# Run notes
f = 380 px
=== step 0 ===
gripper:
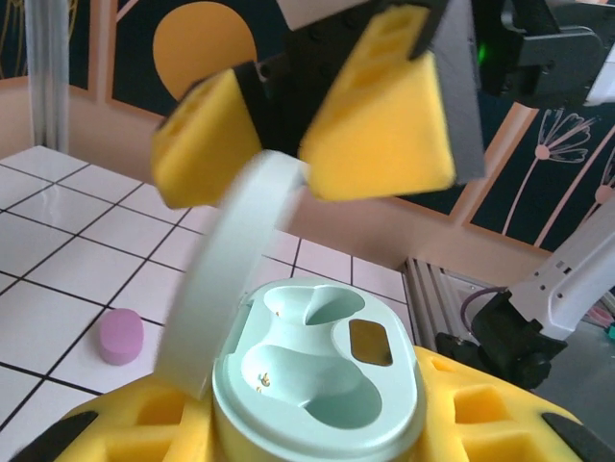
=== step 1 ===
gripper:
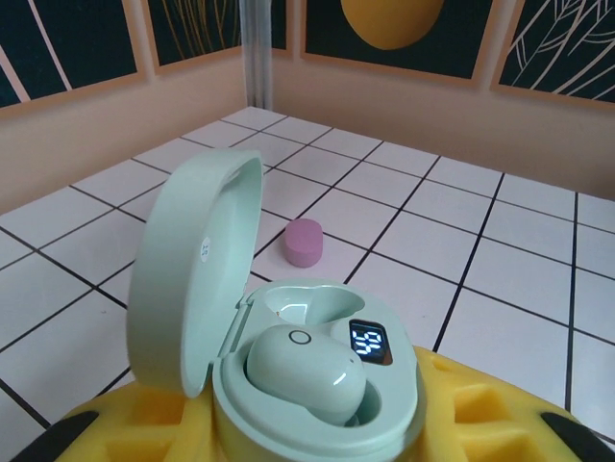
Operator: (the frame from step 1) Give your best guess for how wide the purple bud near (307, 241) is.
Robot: 4.1 centimeters.
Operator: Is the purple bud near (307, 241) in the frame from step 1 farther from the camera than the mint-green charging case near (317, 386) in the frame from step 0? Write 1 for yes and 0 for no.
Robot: 1
